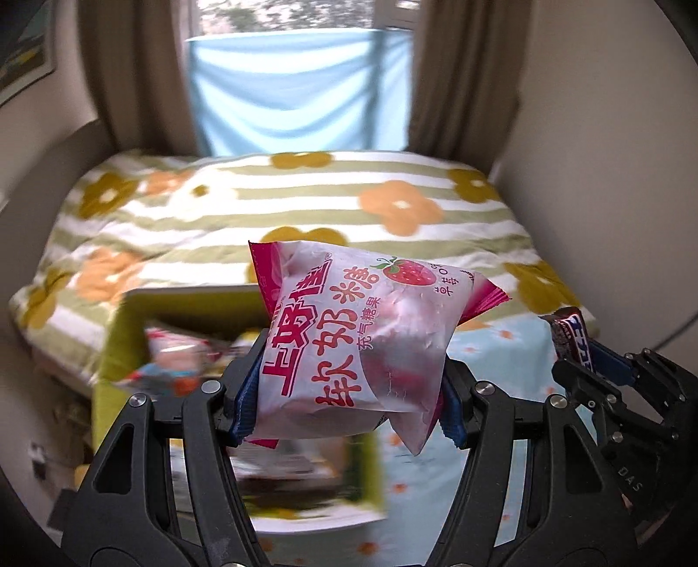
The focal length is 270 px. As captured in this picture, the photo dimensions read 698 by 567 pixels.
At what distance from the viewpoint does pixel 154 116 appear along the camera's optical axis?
0.942 metres

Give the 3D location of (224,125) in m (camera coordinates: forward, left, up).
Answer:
(1.139, 0.636, 0.736)

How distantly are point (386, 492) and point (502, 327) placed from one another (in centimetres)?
34.4

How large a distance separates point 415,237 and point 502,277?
293 mm

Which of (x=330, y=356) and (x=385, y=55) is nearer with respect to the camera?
(x=330, y=356)

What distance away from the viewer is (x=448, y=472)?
0.839 ft

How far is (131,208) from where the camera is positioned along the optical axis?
76.4cm

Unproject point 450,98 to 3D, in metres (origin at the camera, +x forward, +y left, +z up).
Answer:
(1.002, -0.480, 0.793)

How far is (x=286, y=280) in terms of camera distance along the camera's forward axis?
110 millimetres

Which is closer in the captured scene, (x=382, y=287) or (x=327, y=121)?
(x=382, y=287)

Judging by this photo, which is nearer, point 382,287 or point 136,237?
point 382,287

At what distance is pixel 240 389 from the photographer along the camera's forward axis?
0.247 feet

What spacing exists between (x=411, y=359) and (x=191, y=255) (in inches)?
31.76

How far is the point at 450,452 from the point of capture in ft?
0.905

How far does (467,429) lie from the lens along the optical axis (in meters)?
0.064

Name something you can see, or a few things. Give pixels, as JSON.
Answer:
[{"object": "green box", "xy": [109, 349]}]

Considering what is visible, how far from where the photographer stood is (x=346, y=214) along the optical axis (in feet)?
2.785

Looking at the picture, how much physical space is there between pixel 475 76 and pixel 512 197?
0.617 meters
